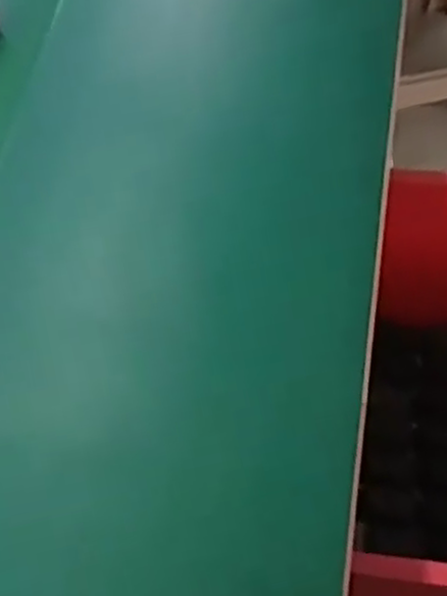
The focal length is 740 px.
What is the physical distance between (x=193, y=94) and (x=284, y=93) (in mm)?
80

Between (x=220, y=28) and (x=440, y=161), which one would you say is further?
(x=440, y=161)

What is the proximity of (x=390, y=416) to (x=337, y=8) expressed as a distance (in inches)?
17.92

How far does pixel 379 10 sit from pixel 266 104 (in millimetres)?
127

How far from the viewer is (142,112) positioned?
0.666 m

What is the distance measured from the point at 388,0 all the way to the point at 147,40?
21.3 centimetres

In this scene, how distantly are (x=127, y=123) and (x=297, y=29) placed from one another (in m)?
0.170

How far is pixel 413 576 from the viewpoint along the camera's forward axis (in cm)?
55.9

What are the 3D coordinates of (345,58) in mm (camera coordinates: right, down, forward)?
(102, -198, 652)

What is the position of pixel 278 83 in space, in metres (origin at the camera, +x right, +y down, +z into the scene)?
(0.046, -0.181, 0.659)

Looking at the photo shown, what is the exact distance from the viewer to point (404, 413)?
895 millimetres

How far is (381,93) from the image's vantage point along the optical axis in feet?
2.040

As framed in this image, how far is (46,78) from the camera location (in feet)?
2.219

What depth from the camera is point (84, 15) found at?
27.91 inches

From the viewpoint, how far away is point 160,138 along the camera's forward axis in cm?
65.2

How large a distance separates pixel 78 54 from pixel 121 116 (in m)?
0.078

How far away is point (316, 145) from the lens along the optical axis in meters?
0.614

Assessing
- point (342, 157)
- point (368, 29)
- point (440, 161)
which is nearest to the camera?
point (342, 157)

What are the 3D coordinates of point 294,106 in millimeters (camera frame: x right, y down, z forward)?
(59, -157, 643)

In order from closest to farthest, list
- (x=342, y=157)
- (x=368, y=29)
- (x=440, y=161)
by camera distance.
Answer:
1. (x=342, y=157)
2. (x=368, y=29)
3. (x=440, y=161)

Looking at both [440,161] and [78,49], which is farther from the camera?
[440,161]

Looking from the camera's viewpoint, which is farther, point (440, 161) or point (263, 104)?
point (440, 161)

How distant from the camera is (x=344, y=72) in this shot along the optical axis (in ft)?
2.114
